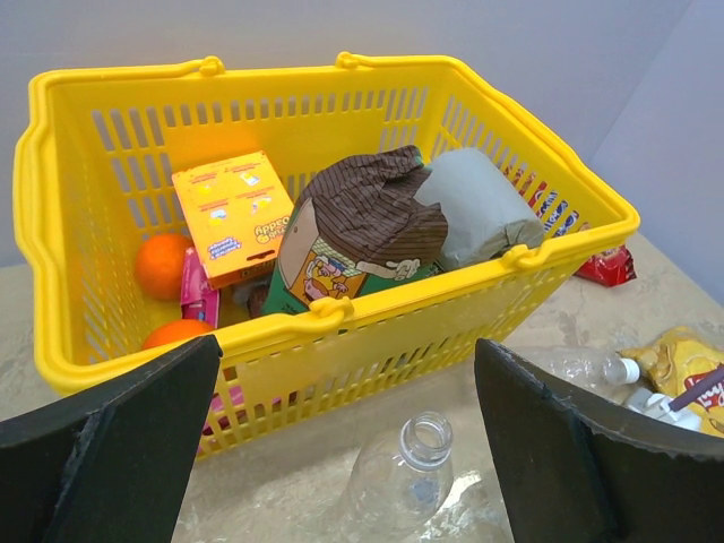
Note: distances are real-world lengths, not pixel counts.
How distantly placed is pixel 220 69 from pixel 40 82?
0.487ft

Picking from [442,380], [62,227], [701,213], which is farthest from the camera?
[701,213]

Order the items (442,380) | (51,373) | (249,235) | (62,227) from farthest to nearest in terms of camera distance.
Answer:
(442,380)
(249,235)
(62,227)
(51,373)

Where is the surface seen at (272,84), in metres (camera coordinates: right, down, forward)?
(-0.101, -0.198, 0.455)

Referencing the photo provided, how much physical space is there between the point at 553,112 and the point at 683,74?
0.694ft

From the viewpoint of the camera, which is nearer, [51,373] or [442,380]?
[51,373]

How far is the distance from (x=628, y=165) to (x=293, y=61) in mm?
674

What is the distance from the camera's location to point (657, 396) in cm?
32.6

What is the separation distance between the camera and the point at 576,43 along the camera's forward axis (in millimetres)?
655

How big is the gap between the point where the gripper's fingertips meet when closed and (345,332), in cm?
16.2

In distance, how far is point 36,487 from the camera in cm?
6.7

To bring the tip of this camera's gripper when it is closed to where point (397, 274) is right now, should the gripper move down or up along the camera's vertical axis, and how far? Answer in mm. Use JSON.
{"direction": "up", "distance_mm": 25}

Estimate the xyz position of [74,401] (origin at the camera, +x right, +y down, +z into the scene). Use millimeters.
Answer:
(-61, 26, 90)

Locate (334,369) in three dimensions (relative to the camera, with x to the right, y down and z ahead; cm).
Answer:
(-2.8, 7.6, 35.5)

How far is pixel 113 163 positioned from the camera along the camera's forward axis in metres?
0.437

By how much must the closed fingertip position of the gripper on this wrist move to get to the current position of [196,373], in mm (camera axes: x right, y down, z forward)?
(-42, 4, -20)

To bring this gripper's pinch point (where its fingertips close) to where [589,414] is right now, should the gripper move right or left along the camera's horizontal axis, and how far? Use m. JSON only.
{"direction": "right", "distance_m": 0.050}

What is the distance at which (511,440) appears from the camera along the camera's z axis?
11.1 centimetres

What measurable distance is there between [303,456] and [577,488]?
1.305ft

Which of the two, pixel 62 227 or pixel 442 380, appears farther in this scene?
pixel 442 380

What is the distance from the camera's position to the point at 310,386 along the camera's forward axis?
0.370m

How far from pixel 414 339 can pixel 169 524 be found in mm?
286

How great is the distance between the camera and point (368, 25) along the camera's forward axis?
19.72 inches

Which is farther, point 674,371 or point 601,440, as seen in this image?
point 674,371

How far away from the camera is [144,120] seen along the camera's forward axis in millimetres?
422

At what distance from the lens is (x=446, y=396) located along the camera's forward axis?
1.653 feet

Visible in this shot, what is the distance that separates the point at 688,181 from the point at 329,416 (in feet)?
2.360
